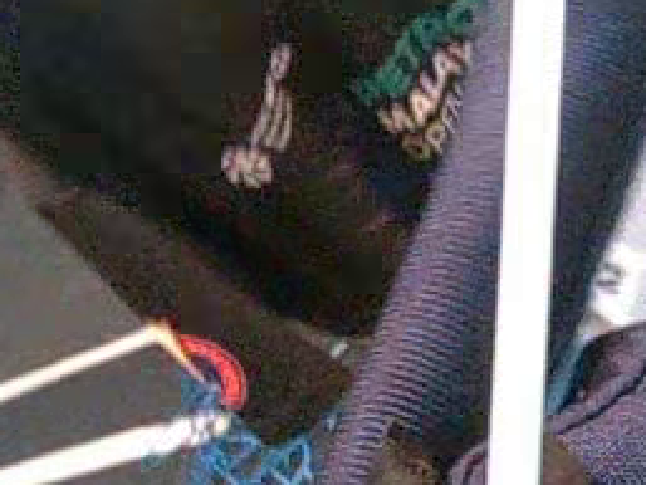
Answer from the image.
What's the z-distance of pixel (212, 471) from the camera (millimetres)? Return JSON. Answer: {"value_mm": 1229}
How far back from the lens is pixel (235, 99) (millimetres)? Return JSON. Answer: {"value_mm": 556}
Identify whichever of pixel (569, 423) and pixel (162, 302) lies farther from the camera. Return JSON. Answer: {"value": "pixel (162, 302)"}
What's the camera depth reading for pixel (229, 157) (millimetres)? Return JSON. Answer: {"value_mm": 575}
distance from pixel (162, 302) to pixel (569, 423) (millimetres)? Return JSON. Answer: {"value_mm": 495}
